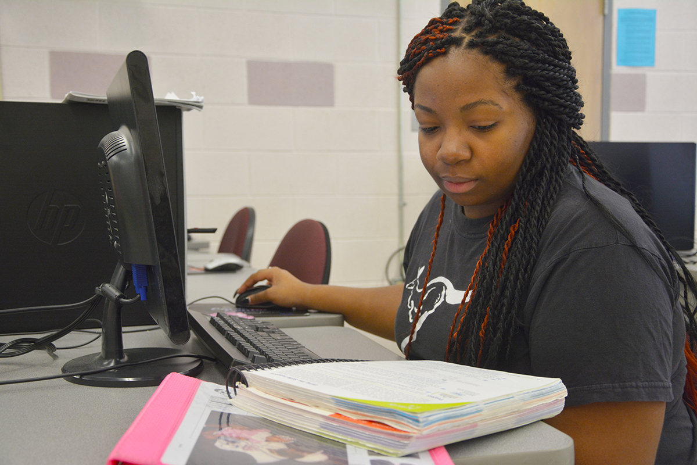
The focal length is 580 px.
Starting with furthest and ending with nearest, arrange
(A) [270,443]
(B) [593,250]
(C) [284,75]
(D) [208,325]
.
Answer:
(C) [284,75]
(D) [208,325]
(B) [593,250]
(A) [270,443]

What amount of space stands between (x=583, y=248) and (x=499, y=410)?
11.2 inches

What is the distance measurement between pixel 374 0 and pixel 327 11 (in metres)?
0.29

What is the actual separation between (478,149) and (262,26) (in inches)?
105

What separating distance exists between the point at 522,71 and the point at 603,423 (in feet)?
1.53

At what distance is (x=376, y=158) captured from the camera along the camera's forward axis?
3406mm

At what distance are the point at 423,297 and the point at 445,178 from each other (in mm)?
238

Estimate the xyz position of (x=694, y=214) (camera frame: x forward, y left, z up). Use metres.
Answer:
(2.13, -1.27, 0.07)

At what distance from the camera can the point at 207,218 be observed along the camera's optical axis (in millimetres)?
3238

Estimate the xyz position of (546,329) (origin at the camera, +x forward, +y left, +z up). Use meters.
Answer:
(0.74, -0.25, -0.12)

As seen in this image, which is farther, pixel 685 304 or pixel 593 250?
pixel 685 304

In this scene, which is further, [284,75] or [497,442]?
[284,75]

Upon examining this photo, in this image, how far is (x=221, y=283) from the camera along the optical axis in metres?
1.76

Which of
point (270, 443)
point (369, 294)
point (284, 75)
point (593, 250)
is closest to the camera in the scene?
point (270, 443)

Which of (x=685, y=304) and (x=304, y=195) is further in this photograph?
(x=304, y=195)

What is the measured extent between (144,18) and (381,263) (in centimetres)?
187

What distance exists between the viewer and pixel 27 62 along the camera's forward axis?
2928mm

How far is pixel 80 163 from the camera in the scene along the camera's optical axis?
1109mm

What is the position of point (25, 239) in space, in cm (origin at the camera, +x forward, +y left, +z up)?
(108, 60, -1)

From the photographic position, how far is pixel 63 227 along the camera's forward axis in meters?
1.11

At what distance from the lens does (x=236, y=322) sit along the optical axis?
101cm

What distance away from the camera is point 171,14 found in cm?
307

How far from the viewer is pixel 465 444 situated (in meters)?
0.54
